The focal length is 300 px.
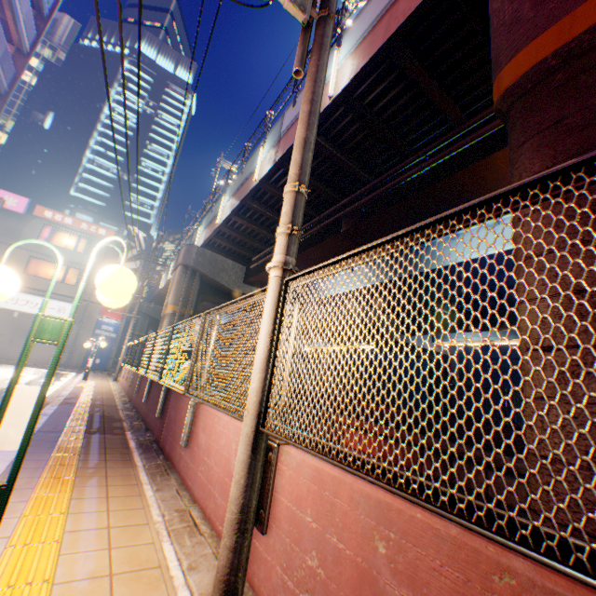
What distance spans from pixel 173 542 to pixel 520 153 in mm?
4808

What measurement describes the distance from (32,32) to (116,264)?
53.8 feet

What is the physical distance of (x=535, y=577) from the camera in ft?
3.05

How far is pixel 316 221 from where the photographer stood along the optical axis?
13992mm

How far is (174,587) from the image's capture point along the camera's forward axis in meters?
2.05

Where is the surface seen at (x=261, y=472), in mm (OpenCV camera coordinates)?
(-263, 1250, 2133)

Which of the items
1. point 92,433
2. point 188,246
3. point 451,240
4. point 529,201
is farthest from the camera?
point 188,246

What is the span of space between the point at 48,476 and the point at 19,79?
2458 centimetres

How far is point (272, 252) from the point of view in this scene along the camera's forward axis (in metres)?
18.2

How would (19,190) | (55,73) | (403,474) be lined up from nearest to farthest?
(403,474)
(19,190)
(55,73)

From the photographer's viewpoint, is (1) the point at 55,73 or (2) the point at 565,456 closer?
(2) the point at 565,456

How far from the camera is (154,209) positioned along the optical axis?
57.2 m

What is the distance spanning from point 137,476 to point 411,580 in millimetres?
3896

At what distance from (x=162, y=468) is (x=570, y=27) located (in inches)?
265

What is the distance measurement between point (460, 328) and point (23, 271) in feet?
118

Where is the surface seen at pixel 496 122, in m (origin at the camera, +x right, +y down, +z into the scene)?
(4.96, -4.38, 7.43)

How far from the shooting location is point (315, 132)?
2.96m

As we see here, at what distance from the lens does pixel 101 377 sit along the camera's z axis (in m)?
19.5

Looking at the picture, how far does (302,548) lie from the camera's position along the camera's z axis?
179cm

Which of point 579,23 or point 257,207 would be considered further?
point 257,207

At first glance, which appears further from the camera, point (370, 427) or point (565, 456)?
point (370, 427)

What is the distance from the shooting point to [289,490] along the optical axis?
204cm

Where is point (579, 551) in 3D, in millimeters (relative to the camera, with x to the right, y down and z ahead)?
(717, 646, 758)
